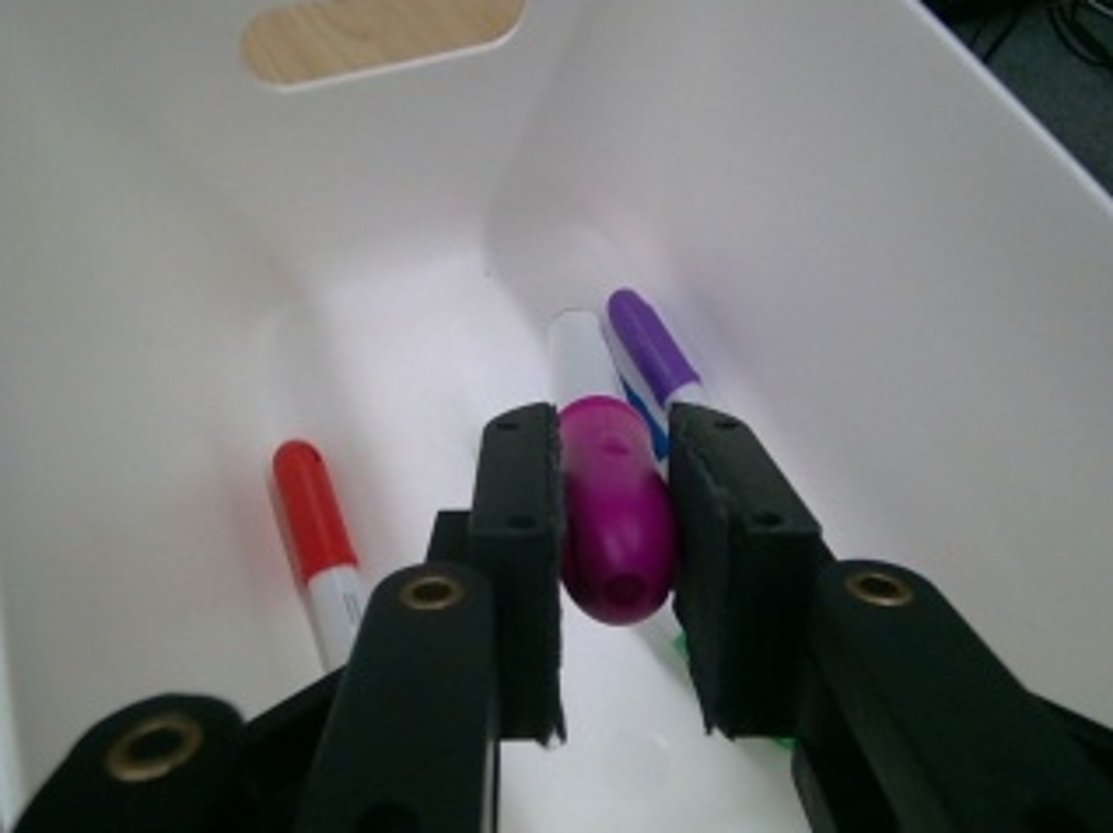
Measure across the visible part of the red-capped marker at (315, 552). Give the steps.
Real size ≈ 1.9 cm
Opposite edges: (292, 561), (348, 541)
Apparent size = sqrt((348 - 292)^2 + (561 - 541)^2) = 59 px
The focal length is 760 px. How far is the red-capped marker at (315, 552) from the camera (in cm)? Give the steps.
Distance from the camera = focal length * real size / apparent size = 760 * 1.9 / 59 = 24.5 cm
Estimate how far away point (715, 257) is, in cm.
25.5
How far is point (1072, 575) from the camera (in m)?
0.165
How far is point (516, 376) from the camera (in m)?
0.277
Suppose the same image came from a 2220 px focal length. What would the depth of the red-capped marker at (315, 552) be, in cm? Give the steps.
Distance from the camera = focal length * real size / apparent size = 2220 * 1.9 / 59 = 71.5 cm
